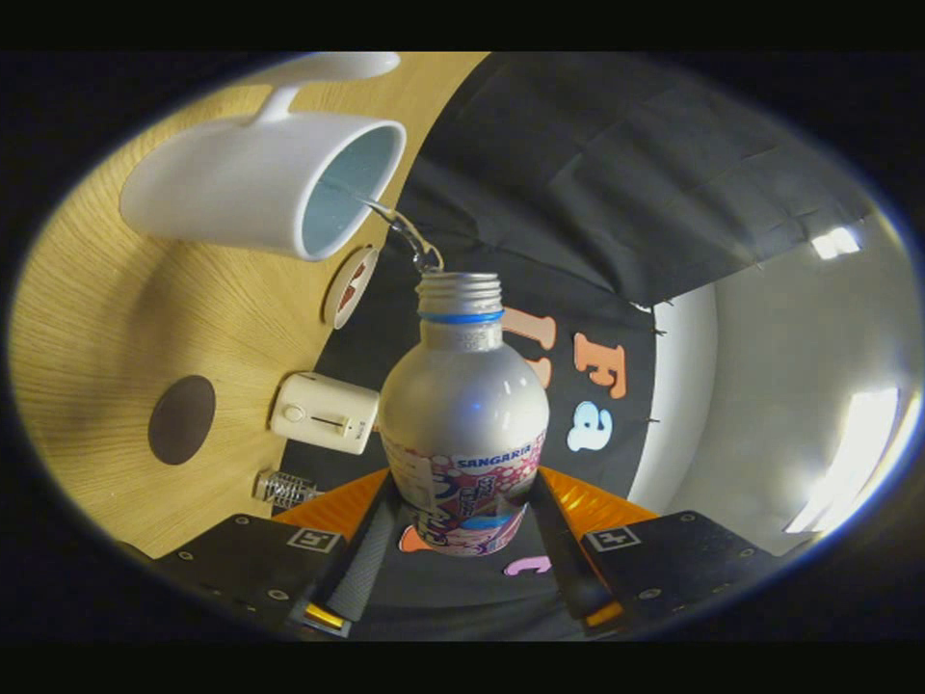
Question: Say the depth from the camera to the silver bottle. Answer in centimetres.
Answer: It's about 9.7 cm away.

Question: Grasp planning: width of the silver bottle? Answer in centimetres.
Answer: I'd put it at 6.0 cm.

